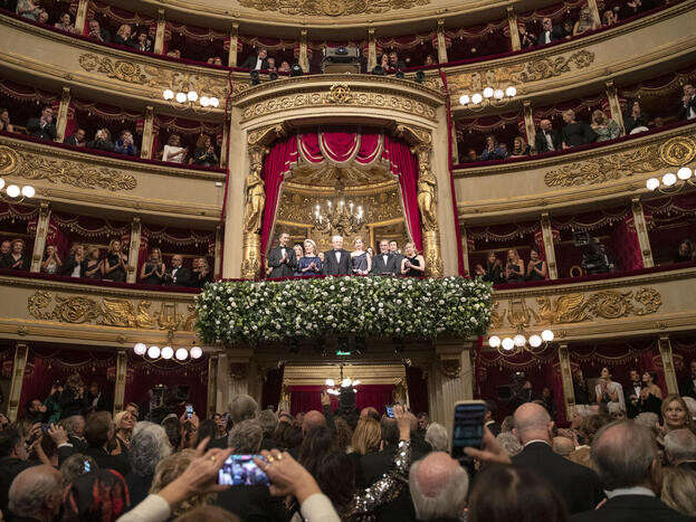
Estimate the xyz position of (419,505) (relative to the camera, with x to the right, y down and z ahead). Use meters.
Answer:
(0.35, 1.19, 2.69)

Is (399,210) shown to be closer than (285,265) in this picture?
No

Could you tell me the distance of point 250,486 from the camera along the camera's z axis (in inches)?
148

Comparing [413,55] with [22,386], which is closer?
[22,386]

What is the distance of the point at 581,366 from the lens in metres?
15.0

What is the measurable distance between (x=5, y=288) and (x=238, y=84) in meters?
9.08

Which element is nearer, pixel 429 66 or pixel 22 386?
pixel 22 386

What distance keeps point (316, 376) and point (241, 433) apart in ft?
37.0

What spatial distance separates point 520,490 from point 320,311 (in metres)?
9.91

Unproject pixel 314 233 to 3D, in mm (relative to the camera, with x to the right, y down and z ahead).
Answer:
(-1078, -899, 17713)

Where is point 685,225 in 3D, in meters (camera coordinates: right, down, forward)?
(9.64, -1.02, 15.81)

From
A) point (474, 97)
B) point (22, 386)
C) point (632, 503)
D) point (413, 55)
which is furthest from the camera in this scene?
point (413, 55)

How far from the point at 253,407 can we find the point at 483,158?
44.4 ft

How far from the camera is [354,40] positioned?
19.6 metres

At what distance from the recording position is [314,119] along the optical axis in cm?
1514

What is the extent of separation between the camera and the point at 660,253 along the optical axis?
1609cm

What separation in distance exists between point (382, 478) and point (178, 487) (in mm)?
1997

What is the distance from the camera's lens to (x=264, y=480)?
8.52ft

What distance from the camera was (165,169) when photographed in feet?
53.3

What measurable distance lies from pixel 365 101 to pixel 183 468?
13500 mm

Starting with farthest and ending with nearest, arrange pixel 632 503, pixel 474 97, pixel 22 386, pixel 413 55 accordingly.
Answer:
pixel 413 55 > pixel 474 97 > pixel 22 386 > pixel 632 503

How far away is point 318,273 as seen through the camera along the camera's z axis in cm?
1393

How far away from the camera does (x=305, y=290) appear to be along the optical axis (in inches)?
481
